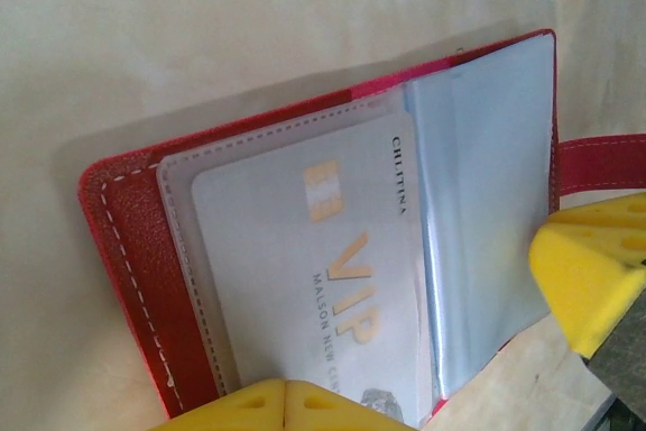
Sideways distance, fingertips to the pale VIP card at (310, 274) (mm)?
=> right by 5
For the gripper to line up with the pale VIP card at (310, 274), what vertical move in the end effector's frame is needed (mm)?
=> up by 26
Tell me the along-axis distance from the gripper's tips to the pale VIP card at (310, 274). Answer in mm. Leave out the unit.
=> 10
